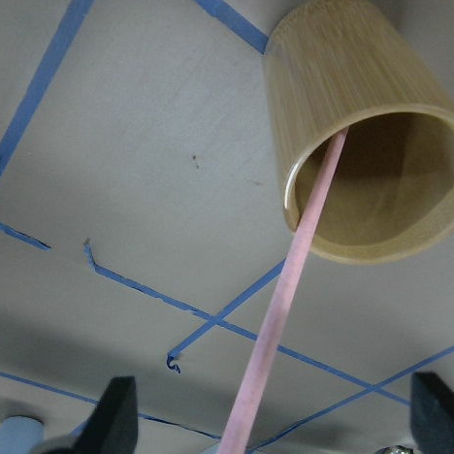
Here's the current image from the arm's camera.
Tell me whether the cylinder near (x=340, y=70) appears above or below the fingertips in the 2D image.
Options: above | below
above
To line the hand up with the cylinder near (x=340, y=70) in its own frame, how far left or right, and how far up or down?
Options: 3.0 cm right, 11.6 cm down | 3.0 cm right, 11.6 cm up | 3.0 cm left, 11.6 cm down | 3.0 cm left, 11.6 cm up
3.0 cm right, 11.6 cm up
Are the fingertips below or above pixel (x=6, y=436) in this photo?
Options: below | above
above
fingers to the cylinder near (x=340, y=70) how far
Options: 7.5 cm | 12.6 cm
12.6 cm
